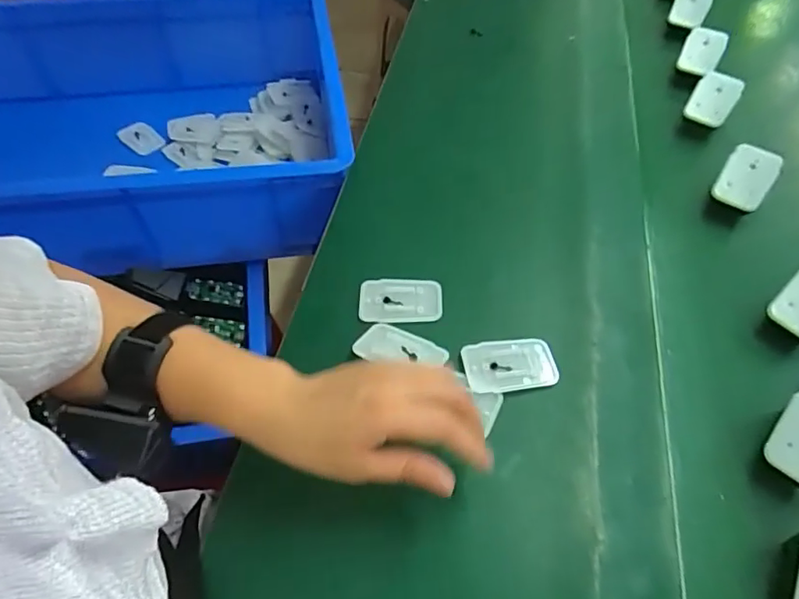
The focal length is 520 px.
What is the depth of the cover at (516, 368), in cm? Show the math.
Edges: (464, 373), (554, 359)
Real size ≈ 7.2 cm
Size in pixels = √((554 - 464)² + (373 - 359)²) = 91 px
Depth = focal length · real size / size in pixels = 520 · 7.2 / 91 = 41.1 cm
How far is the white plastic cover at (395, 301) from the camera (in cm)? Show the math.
Edges: (359, 300), (442, 303)
Real size ≈ 7.2 cm
Size in pixels = √((442 - 359)² + (303 - 300)²) = 83 px
Depth = focal length · real size / size in pixels = 520 · 7.2 / 83 = 45.1 cm
